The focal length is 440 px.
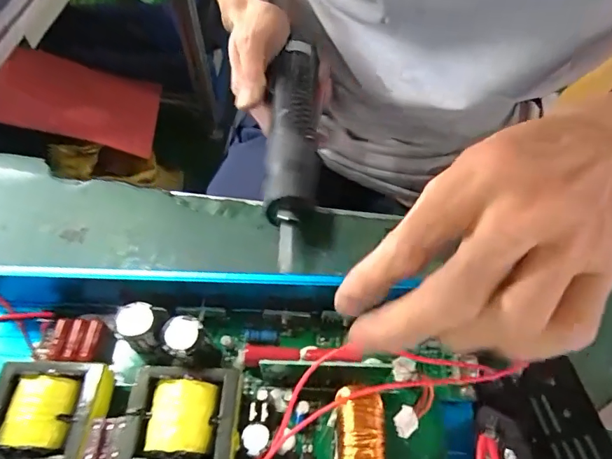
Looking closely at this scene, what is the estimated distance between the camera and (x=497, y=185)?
15.7cm

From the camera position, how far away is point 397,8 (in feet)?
1.111

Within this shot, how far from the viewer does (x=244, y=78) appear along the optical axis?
334 millimetres

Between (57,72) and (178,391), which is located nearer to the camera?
(178,391)

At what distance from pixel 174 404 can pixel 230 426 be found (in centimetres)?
2.5

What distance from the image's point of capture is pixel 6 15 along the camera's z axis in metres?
0.464

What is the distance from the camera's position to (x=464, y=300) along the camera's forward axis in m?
0.143

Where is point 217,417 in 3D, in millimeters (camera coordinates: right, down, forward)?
(-38, 80, 186)

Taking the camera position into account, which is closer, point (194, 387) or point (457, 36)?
point (194, 387)

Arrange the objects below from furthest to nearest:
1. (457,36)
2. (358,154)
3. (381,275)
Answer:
(358,154), (457,36), (381,275)

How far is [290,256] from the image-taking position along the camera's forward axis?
9.85 inches

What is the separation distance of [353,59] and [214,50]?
3.118 ft

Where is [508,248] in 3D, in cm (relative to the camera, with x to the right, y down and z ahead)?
(6.9, 0.7, 15.0)

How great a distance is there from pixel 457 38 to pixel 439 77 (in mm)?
31

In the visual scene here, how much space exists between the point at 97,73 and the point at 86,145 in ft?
0.626

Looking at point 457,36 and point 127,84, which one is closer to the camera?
point 457,36

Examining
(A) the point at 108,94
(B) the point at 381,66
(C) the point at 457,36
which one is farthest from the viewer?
(A) the point at 108,94

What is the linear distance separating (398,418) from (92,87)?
3.680 ft

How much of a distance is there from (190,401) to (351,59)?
0.318 metres

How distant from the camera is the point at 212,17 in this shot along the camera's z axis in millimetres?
1232

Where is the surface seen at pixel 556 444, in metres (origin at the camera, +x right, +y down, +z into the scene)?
(0.116, 0.099, 0.203)

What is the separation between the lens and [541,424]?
209 mm

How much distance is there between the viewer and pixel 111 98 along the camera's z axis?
1107mm
